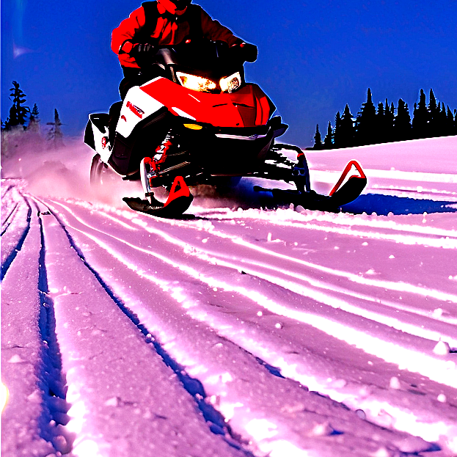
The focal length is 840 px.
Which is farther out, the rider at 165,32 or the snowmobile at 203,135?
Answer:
rider
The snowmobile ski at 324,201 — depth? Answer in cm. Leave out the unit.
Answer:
434.2
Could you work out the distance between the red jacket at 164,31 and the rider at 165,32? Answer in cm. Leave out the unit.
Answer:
0.9
